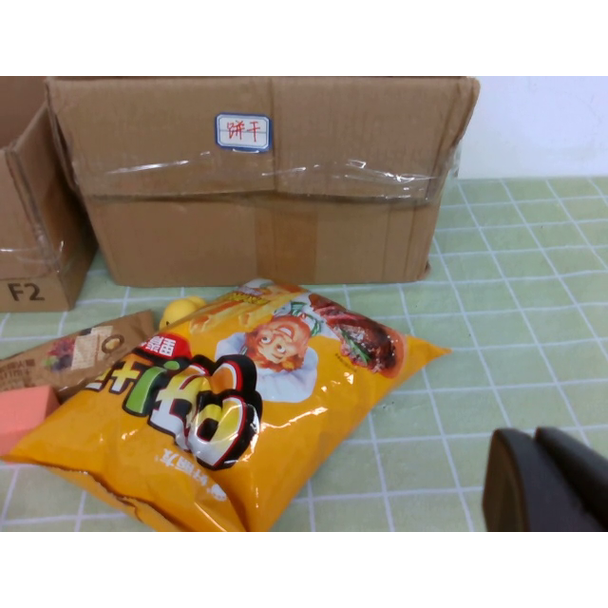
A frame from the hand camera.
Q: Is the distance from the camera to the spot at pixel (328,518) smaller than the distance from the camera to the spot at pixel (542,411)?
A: Yes
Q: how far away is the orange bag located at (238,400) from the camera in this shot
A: 34.0 centimeters
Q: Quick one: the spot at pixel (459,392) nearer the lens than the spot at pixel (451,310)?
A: Yes
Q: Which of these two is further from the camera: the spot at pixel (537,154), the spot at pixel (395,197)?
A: The spot at pixel (537,154)
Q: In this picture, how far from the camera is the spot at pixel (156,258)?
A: 49.5 centimeters
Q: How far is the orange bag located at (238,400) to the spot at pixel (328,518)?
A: 9.8 centimeters
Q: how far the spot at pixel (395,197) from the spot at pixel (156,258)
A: 20.8 centimeters
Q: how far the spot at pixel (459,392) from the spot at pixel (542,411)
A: 6.0 centimeters
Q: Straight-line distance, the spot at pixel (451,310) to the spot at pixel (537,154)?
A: 25.8 centimeters
